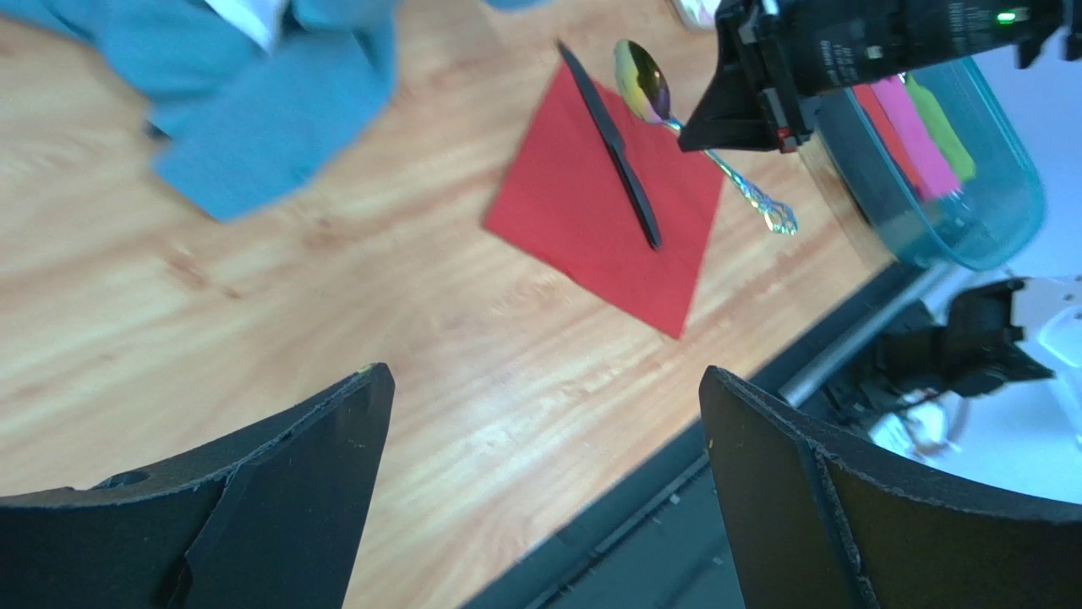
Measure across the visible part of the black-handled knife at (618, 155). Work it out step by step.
Real size ≈ 20.3 cm
Opposite edges: (571, 51), (660, 245)
Size in pixels = √((660 - 571)² + (245 - 51)²) = 213 px
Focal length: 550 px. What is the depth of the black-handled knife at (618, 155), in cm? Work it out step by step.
Distance from the camera = focal length · real size / size in pixels = 550 · 20.3 / 213 = 52.4 cm
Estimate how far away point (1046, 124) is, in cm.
65.7
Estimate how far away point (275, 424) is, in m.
0.10
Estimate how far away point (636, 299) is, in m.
0.48
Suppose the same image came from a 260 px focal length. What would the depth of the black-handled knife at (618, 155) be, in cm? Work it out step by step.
Distance from the camera = focal length · real size / size in pixels = 260 · 20.3 / 213 = 24.8 cm
